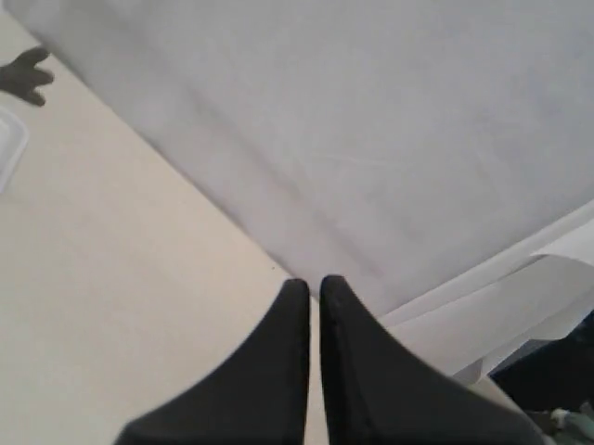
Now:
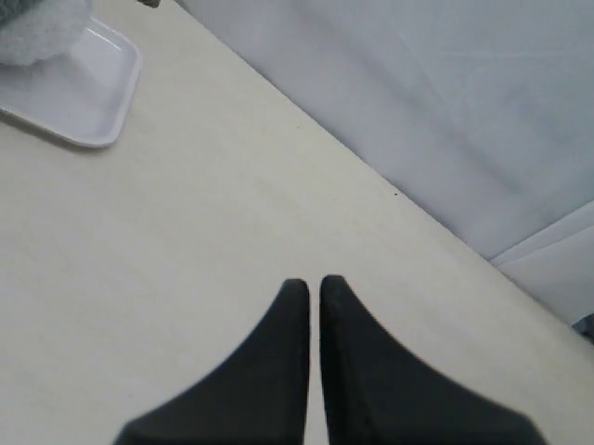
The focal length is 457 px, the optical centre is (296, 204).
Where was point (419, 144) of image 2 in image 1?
[296, 223]
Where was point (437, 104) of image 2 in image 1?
[312, 191]
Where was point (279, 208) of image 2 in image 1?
[150, 285]
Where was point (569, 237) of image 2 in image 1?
[418, 313]
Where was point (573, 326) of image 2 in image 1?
hidden
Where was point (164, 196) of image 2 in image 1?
[28, 277]
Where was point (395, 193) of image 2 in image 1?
[273, 267]
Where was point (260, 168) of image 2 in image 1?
[137, 245]
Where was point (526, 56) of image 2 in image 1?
[383, 160]
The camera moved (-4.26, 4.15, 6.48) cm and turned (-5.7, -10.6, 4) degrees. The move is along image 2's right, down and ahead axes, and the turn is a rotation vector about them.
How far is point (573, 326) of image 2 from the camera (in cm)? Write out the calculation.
Same point in image 1: hidden, so can't triangulate
Depth ≈ 80.0 cm
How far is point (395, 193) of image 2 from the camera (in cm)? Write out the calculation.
Same point in image 1: (273, 267)
Lens distortion: small
Corrected for the turn = (273, 267) rotated by (5.7, 10.6, -4) degrees = (361, 220)
Shift in x = 361 − 395 = -34 px
Pixels from centre = 361 − 296 = 65 px
Depth = (focal length × move right − pixels from centre × move ahead) ÷ shift = (457 × (-4.26) − 65 × 6.48) ÷ (-34) = (-1946.82 − 421.2) ÷ (-34) = -2368.02 ÷ (-34) = 69.6 cm
